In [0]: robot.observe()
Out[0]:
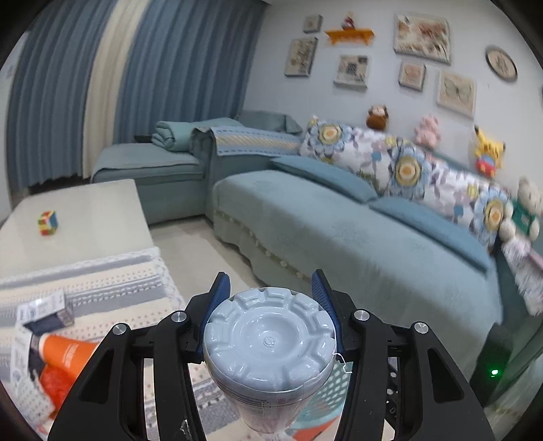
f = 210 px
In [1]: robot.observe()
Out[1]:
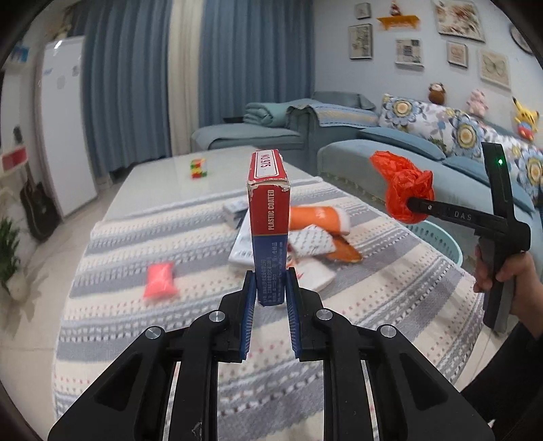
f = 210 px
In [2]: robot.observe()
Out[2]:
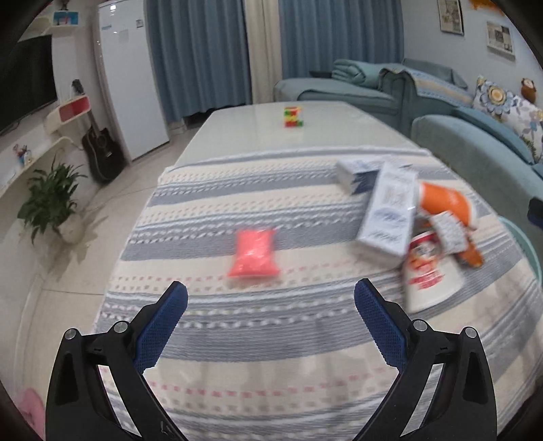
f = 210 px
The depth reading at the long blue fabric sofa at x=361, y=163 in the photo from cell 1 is 104 centimetres.
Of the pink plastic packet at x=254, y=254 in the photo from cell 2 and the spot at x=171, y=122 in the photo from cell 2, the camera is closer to the pink plastic packet at x=254, y=254 in the photo from cell 2.
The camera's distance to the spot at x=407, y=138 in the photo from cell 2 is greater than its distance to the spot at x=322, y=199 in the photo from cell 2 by 75 centimetres.
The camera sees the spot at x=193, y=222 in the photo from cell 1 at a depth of 43 centimetres.
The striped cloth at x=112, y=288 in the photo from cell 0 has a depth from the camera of 30 centimetres.
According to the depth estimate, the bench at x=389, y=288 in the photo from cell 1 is 27 centimetres from the camera.
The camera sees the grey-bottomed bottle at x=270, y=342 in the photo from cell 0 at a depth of 7 centimetres.
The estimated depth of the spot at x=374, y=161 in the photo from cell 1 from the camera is 29 centimetres.
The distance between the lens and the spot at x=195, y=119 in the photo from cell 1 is 196 centimetres.
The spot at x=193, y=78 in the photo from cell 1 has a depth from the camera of 171 centimetres.
